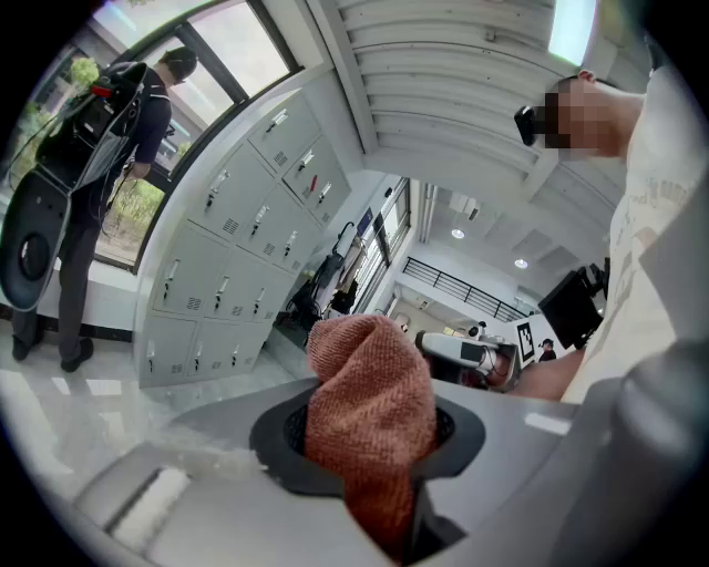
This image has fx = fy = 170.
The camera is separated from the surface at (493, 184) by 118.6 centimetres.
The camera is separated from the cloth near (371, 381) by 5.5 centimetres.
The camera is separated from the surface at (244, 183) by 63.6 centimetres.
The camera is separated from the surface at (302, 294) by 181.6 centimetres.
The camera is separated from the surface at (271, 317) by 118.0 centimetres.
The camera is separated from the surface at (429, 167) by 143.8 centimetres.
